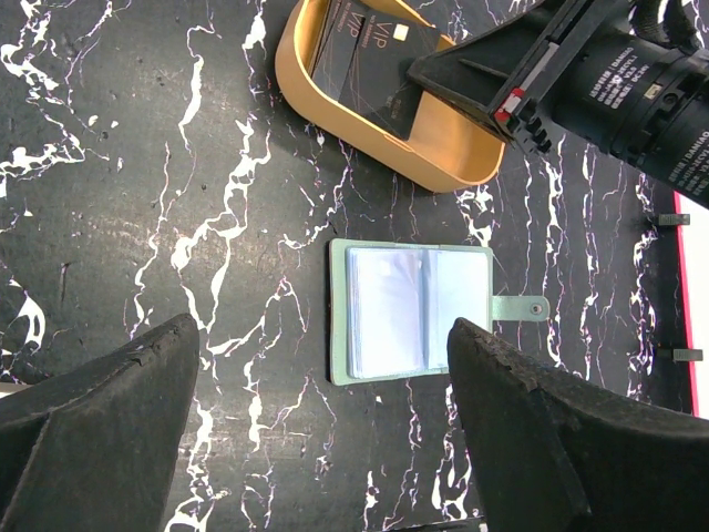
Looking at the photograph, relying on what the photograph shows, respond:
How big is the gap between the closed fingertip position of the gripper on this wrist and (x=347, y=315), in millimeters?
195

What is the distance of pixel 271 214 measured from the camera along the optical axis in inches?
12.83

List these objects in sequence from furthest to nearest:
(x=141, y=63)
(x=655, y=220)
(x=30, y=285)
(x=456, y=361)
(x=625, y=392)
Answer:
(x=655, y=220) → (x=625, y=392) → (x=141, y=63) → (x=30, y=285) → (x=456, y=361)

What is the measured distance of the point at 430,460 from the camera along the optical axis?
383 millimetres

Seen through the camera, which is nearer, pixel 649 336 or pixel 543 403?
pixel 543 403

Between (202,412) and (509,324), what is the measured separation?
281 mm

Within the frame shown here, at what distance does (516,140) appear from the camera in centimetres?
30.0

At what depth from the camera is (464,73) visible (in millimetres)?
313

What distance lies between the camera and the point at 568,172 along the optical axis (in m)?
0.503

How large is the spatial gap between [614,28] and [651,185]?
0.387m

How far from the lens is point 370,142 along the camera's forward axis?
13.48 inches

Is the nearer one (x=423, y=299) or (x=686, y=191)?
(x=686, y=191)

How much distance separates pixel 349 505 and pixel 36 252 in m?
0.264

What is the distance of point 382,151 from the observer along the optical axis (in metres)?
0.350

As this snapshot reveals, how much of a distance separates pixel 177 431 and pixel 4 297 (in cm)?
18.2

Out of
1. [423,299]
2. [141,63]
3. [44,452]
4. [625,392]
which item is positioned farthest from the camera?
[625,392]

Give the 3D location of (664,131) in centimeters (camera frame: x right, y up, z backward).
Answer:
(15.4, 6.7, -24.5)

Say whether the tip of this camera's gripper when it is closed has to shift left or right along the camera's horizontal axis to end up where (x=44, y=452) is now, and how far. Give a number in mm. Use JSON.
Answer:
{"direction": "left", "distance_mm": 34}

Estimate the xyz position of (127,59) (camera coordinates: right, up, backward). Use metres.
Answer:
(-0.138, 0.126, -0.283)

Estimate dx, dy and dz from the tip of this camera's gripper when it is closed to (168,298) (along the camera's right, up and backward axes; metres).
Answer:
(-0.103, -0.001, -0.138)

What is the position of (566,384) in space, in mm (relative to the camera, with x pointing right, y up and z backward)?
(41, -23, -94)

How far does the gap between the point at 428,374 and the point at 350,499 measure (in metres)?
0.110

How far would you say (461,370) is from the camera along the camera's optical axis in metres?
0.134

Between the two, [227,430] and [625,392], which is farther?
[625,392]

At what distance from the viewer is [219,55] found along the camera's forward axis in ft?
1.031

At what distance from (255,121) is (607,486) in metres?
0.307

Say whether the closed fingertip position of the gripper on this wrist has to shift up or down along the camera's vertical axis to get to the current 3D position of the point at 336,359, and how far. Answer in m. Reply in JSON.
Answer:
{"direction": "down", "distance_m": 0.047}
